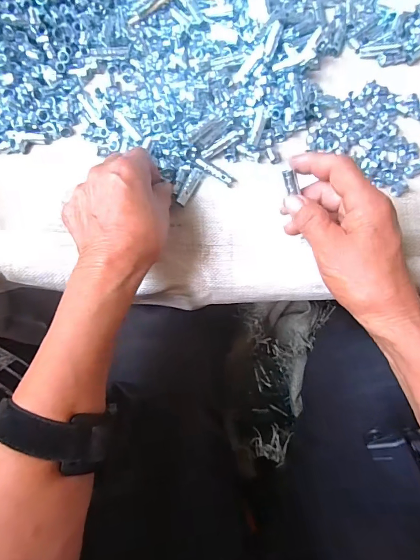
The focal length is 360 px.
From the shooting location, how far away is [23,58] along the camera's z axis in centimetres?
36.3

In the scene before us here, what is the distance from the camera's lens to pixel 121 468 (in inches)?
11.19

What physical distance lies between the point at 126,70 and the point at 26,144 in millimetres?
131

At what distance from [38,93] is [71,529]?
37.6 cm

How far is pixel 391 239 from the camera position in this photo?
0.24 meters

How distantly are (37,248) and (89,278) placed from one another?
0.12m

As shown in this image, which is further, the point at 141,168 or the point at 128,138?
the point at 128,138

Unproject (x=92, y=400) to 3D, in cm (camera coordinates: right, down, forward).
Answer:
(-7.7, 7.9, 23.8)

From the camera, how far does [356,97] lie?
0.37 m

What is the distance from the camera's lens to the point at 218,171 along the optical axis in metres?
0.35

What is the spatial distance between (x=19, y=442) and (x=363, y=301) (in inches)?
9.17

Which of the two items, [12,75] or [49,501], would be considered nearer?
[49,501]

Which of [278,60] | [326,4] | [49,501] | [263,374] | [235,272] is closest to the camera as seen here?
[49,501]

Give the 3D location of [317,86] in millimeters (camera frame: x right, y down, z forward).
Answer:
(110, -199, 373)

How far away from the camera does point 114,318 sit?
248mm

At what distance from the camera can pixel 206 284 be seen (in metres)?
0.33

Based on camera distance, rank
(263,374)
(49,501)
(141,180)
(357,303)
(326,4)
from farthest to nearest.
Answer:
(263,374) → (326,4) → (141,180) → (357,303) → (49,501)

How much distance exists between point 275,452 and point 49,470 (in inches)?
11.73

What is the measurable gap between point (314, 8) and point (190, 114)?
0.20m

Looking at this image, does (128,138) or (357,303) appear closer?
(357,303)

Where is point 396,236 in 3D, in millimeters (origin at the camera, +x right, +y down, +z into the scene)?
(126, -29, 245)

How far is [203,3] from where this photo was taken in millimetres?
385

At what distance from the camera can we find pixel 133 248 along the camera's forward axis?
25.8 cm
